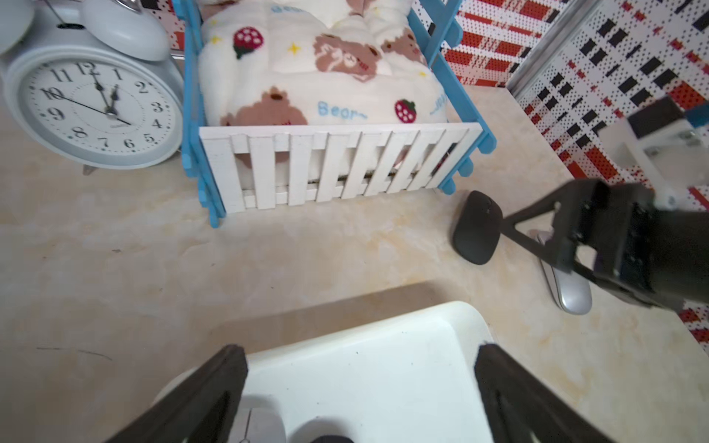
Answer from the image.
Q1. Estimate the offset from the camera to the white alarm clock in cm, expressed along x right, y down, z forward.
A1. [-20.6, -9.2, 19.3]

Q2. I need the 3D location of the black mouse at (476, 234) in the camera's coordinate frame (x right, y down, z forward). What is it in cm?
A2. [15.7, 2.0, 32.7]

